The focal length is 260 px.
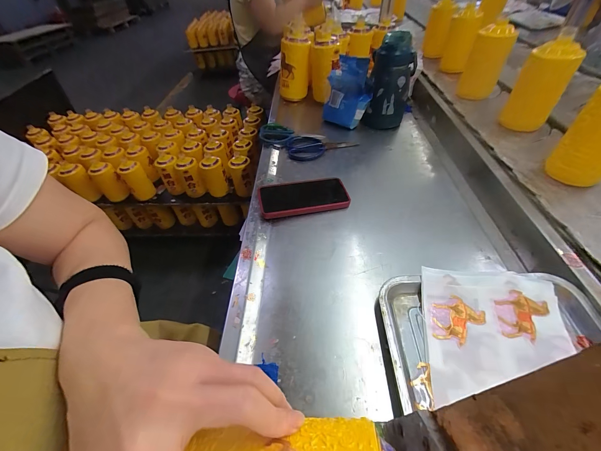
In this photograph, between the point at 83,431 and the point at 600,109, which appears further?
the point at 600,109

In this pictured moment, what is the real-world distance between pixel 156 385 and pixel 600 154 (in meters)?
0.697

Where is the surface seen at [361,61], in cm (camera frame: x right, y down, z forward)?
(13.9, -37.4, 59.3)

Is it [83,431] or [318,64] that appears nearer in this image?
[83,431]

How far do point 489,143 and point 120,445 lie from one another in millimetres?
754

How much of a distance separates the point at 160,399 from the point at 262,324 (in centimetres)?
19.8

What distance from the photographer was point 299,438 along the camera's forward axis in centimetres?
16.5

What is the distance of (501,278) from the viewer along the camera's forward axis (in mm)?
350

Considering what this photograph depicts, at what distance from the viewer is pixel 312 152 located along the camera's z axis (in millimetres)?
633

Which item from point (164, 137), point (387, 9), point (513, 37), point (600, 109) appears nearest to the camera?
point (600, 109)

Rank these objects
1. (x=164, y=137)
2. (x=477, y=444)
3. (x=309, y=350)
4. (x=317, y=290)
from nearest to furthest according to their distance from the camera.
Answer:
(x=477, y=444) < (x=309, y=350) < (x=317, y=290) < (x=164, y=137)

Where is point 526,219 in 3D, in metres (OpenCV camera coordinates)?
(0.389, -0.011, 0.448)

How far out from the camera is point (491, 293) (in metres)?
0.346

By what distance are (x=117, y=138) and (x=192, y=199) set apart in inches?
19.47

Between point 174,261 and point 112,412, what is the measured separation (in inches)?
51.92

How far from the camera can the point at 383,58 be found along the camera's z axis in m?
0.624

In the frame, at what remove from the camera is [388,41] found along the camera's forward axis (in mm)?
614

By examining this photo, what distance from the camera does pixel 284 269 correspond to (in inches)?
15.77

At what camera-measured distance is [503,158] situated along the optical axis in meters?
0.548

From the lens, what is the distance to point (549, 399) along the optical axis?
0.341ft

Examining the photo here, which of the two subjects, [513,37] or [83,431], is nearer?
[83,431]

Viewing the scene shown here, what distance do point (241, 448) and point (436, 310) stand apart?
0.285m

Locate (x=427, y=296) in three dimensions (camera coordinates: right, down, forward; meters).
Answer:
(0.173, 0.097, 0.353)
